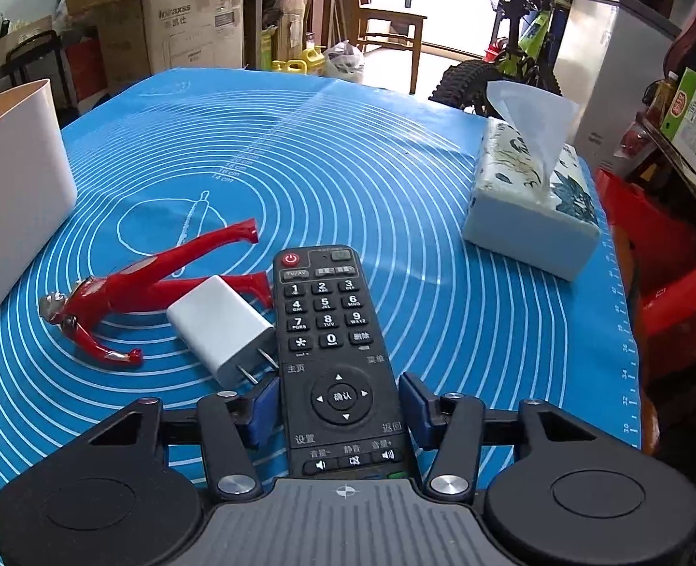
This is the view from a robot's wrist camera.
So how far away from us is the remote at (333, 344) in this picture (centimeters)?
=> Approximately 15.9 cm.
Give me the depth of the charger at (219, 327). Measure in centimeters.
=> Approximately 15.8 cm.
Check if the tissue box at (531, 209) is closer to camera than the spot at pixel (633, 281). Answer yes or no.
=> Yes.
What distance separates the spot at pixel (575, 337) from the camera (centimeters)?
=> Approximately 19.5 cm.
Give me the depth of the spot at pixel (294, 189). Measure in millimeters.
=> Approximately 268 mm.
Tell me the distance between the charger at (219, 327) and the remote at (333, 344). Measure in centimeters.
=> Approximately 5.3 cm.
